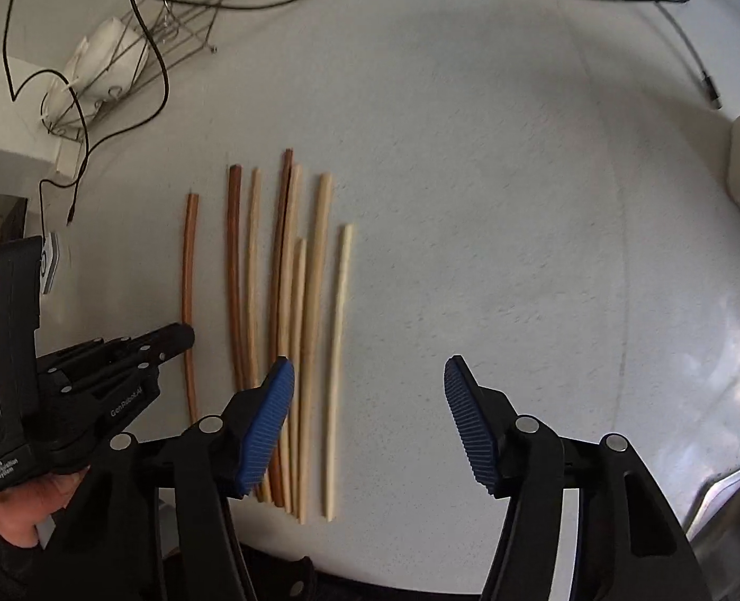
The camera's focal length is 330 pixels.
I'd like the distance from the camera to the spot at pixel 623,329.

From where the picture was taken, the spot at pixel 623,329 is about 13.3 cm away.

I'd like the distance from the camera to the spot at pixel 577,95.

From where the picture was taken, the spot at pixel 577,95 is about 13.2 cm away.

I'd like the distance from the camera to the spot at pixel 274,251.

From where the picture was taken, the spot at pixel 274,251 is about 18.8 cm away.

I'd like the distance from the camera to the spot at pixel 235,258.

From where the picture was taken, the spot at pixel 235,258 is about 19.7 cm away.

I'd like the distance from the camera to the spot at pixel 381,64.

From where the picture was taken, the spot at pixel 381,64 is about 16.6 cm away.

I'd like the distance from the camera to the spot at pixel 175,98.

From where the picture was taken, the spot at pixel 175,98 is about 22.2 cm away.

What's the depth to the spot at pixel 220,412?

From the lens, the spot at pixel 220,412 is about 20.9 cm away.

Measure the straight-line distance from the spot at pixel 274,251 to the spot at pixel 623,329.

The actual distance between the spot at pixel 274,251 and the spot at pixel 623,329 is close to 20.5 cm.

